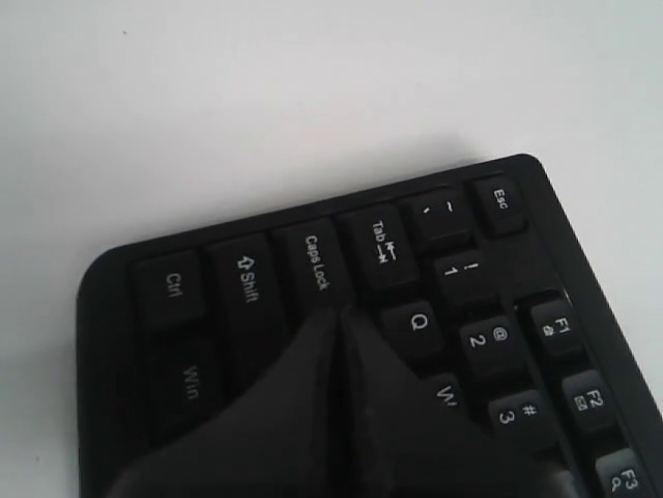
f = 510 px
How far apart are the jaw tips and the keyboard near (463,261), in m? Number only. 0.048
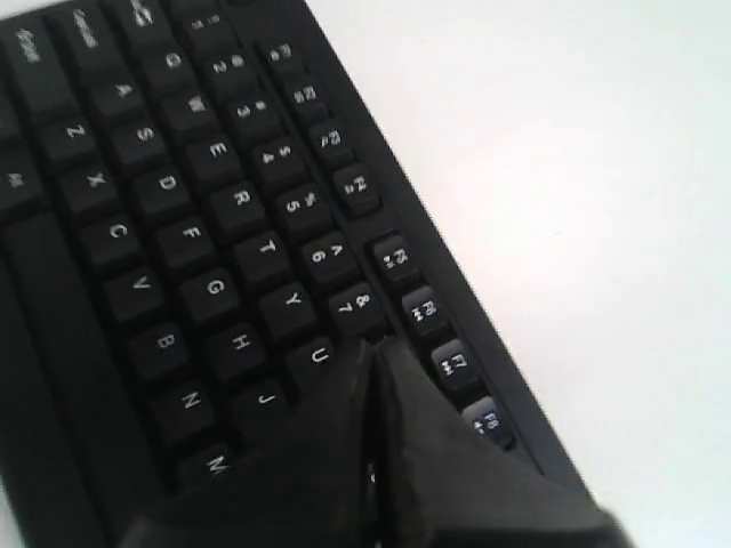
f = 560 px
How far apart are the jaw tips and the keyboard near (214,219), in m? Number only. 0.087
